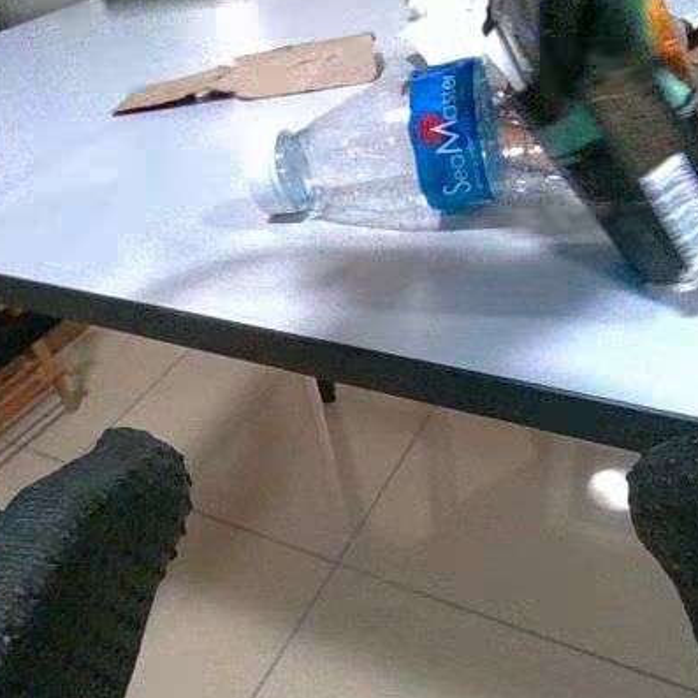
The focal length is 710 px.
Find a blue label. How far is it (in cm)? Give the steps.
Location: (422, 148)
Opposite edges: (442, 64), (468, 210)
Apparent size = √((468 − 442)² + (210 − 64)²) = 148 px
Physical size ≈ 4.8 cm
Depth = focal length × physical size ÷ apparent size = 710 × 4.8 ÷ 148 = 23.0 cm
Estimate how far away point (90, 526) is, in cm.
7.3
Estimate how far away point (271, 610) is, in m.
0.939
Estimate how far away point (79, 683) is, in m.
0.068
